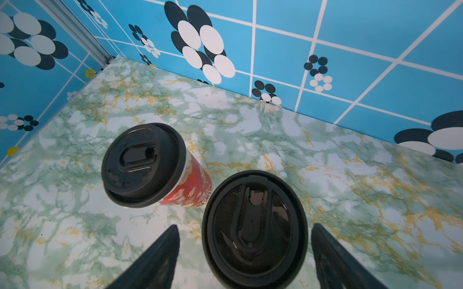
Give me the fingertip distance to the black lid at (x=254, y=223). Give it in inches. 1.4 inches
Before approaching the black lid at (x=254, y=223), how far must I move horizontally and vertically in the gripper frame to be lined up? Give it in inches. 0.4 inches right, 0.9 inches down
